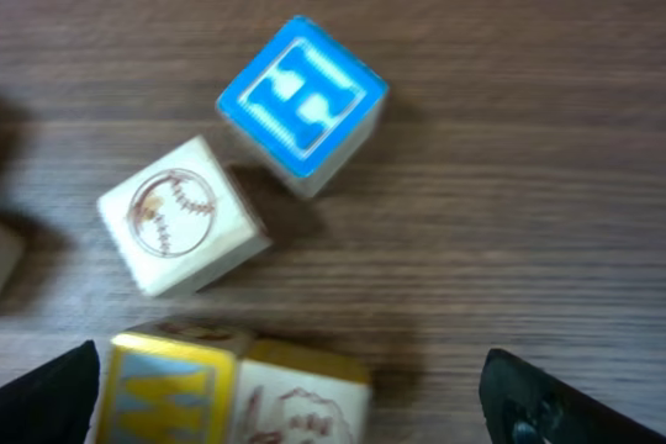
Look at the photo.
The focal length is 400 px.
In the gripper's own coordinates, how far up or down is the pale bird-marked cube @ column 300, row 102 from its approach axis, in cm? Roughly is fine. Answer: up 6
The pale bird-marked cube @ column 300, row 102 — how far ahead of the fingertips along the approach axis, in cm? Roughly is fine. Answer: 3
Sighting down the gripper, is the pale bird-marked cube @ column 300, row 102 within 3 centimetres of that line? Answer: no
